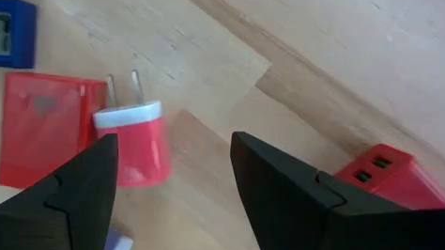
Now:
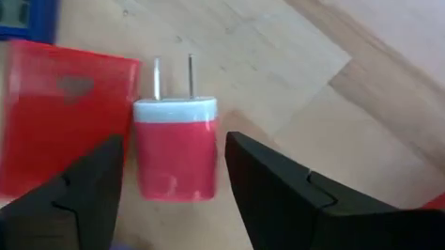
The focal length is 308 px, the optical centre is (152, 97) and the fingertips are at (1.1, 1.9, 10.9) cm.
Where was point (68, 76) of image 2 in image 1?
[44, 96]
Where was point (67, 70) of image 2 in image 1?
[43, 92]
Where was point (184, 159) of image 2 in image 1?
[137, 150]
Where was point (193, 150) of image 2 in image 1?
[144, 143]
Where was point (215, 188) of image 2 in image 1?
[168, 172]
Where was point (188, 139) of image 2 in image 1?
[139, 135]
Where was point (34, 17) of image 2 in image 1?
[15, 46]
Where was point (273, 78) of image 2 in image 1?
[212, 83]
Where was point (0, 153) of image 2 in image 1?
out of view
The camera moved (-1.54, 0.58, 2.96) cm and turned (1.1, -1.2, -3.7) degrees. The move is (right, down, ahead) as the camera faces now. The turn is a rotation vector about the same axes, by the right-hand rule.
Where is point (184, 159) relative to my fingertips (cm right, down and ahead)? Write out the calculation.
In image 1: (137, 150)
Lens distortion: small
With the camera's turn undone = (137, 150) rotated by (-1.1, 1.2, 3.7) degrees = (140, 155)
Disparity in x = 140 − 184 = -44 px
Pixels from centre = 140 − 152 = -12 px
Depth = (focal length × move right − pixels from centre × move ahead) / disparity = (308 × (-1.54) − (-12) × 2.96) / (-44) = (-474.32 − (-35.52)) / (-44) = -438.8 / (-44) = 10.0 cm
Right of the camera = (x − centre x) × depth / focal length = (184 − 152) × 10.0 / 308 = 1.0 cm
Down from the camera = (y − centre y) × depth / focal length = (159 − 97) × 10.0 / 308 = 2.0 cm
Offset = (right, down, depth) − fingertips = (1.0, 2.0, 10.0) − (1.1, 1.9, 10.9) = (-0.1, 0.1, -0.9) cm
Between the fingers? yes
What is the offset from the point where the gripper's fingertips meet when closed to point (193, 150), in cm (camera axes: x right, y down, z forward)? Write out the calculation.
In image 1: (144, 143)
Lens distortion: small
With the camera's turn undone = (144, 143) rotated by (-1.1, 1.2, 3.7) degrees = (147, 149)
Disparity in x = 147 − 193 = -46 px
Pixels from centre = 147 − 152 = -5 px
Depth = (focal length × move right − pixels from centre × move ahead) / disparity = (308 × (-1.54) − (-5) × 2.96) / (-46) = (-474.32 − (-14.8)) / (-46) = -459.52 / (-46) = 10.0 cm
Right of the camera = (x − centre x) × depth / focal length = (193 − 152) × 10.0 / 308 = 1.3 cm
Down from the camera = (y − centre y) × depth / focal length = (150 − 97) × 10.0 / 308 = 1.7 cm
Offset = (right, down, depth) − fingertips = (1.3, 1.7, 10.0) − (1.1, 1.9, 10.9) = (0.2, -0.2, -0.9) cm
Between the fingers? yes
